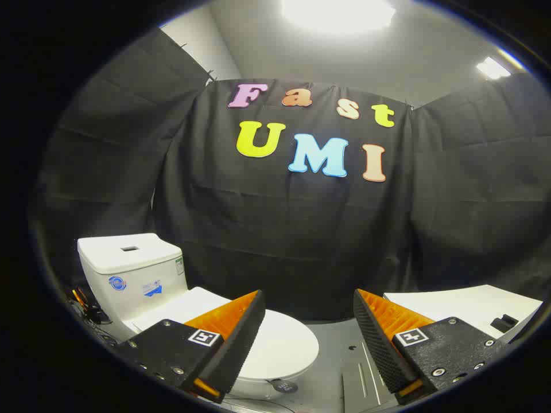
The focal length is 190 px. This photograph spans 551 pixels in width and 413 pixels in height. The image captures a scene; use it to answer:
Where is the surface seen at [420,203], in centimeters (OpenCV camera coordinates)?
(91.0, -3.0, 93.4)

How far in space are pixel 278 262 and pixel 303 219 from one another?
0.336 metres

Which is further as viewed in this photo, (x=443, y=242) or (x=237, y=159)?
(x=237, y=159)

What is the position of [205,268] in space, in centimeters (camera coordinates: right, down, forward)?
(-46.8, 44.3, 110.6)

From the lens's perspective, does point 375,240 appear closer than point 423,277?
No

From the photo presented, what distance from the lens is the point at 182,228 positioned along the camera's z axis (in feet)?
3.697

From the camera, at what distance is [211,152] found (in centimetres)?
118.0

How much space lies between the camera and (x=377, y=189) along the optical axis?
1112 mm

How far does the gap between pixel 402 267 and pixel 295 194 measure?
3.031 feet

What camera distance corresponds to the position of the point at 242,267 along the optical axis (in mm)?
1104

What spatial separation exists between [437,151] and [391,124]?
18.80 inches

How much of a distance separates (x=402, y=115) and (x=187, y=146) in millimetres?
1685

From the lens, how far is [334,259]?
1098 mm

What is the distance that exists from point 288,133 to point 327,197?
55.4cm

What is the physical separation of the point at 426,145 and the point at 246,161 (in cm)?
124.6

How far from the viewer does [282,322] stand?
46.1cm

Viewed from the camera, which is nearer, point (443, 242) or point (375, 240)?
point (443, 242)

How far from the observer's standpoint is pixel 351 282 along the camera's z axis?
1094 mm

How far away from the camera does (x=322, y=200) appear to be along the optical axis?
112.5 centimetres

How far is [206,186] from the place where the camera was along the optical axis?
3.805 ft

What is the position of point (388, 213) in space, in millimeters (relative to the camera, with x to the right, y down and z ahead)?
(755, 46, 1099)
